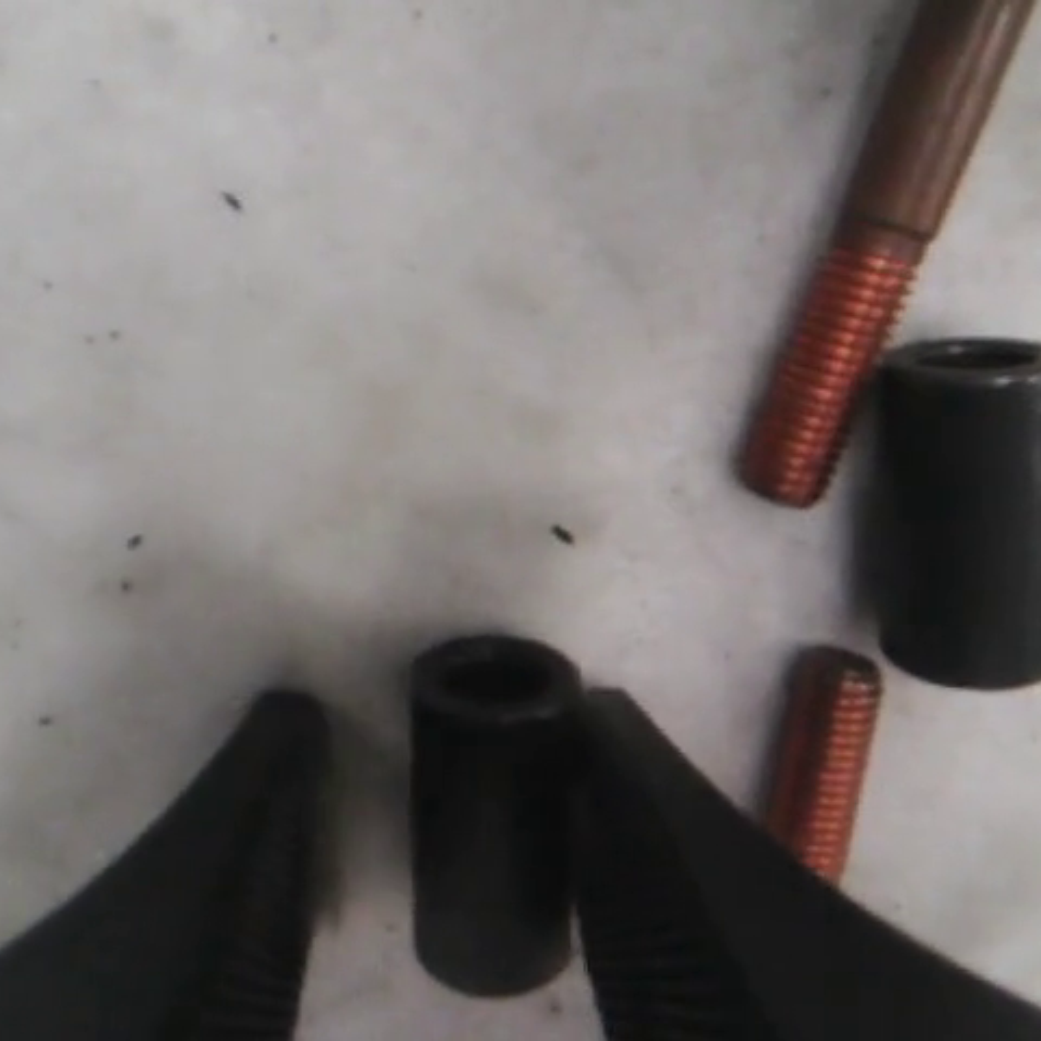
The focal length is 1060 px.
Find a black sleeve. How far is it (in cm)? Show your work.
Position in the image: (491, 833)
Edge pixels: (495, 634), (500, 996)
Apparent size = √((500 − 495)² + (996 − 634)²) = 362 px
True size ≈ 3.8 cm
Depth = focal length × true size ÷ apparent size = 1060 × 3.8 ÷ 362 = 11.1 cm
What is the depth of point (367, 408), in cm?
10.6
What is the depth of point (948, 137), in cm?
9.8
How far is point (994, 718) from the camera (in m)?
0.129
